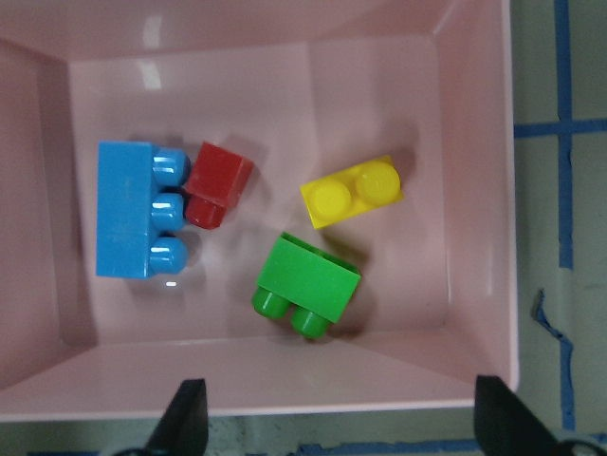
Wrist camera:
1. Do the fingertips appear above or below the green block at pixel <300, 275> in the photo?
In the photo, the fingertips are below the green block at pixel <300, 275>.
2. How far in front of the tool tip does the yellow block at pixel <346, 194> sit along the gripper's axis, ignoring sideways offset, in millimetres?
Approximately 120 mm.
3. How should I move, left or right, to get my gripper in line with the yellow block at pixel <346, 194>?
Right, that's it.
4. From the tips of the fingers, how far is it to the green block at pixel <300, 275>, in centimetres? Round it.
That's about 14 cm.
